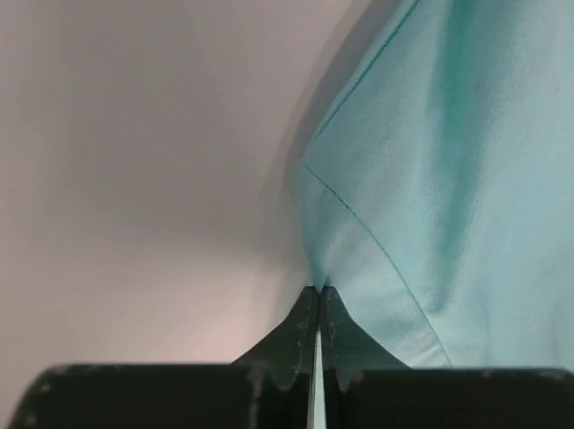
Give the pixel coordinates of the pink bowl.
not visible
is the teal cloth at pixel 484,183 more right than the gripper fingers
yep
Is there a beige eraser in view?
nope
